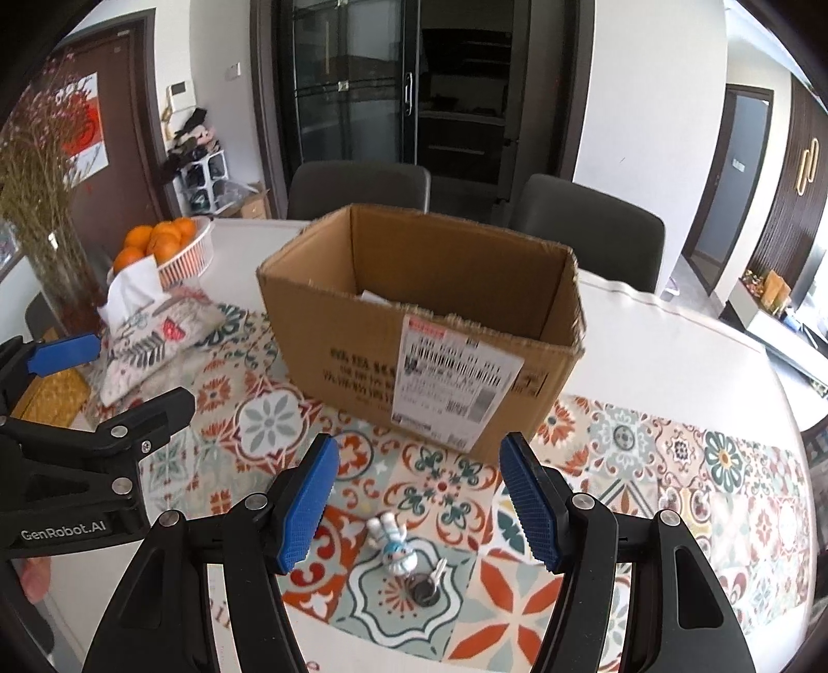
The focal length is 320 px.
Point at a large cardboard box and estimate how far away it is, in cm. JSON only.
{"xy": [507, 358], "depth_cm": 18.0}
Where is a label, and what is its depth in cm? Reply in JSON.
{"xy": [453, 382], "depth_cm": 21.3}
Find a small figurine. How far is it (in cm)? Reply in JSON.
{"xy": [386, 536], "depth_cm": 21.6}
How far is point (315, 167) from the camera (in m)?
0.638
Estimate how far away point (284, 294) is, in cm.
21.7
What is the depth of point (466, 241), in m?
0.291
